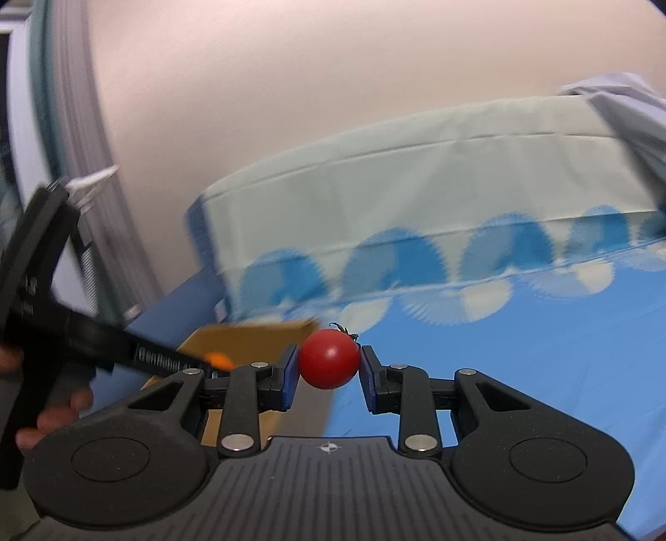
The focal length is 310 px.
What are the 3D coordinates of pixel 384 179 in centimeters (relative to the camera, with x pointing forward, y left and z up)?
(71.3, -12.9, 24.0)

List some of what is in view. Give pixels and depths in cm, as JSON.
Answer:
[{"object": "box", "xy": [250, 337], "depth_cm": 59.0}, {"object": "red tomato", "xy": [330, 359], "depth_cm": 13.2}, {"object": "pink wall", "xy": [291, 82], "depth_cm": 78.7}]

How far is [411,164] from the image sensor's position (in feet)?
2.26

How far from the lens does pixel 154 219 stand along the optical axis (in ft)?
3.61

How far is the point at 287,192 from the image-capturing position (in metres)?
0.78

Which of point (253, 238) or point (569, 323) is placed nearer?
point (569, 323)

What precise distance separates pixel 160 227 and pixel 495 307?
3.867 feet

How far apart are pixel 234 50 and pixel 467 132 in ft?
2.46

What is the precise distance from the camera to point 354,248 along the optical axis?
76.4cm

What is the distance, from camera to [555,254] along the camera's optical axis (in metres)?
0.64

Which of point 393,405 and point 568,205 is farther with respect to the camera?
point 568,205

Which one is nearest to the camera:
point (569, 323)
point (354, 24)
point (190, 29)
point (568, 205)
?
point (569, 323)

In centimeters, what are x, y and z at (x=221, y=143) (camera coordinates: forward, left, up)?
(91.3, 35.8, 44.9)

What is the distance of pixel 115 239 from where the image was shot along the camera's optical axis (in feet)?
3.25

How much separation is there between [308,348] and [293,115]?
0.87 m

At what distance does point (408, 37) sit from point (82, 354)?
96.1 centimetres

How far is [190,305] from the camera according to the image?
0.77 metres

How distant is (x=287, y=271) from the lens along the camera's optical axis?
82.2cm
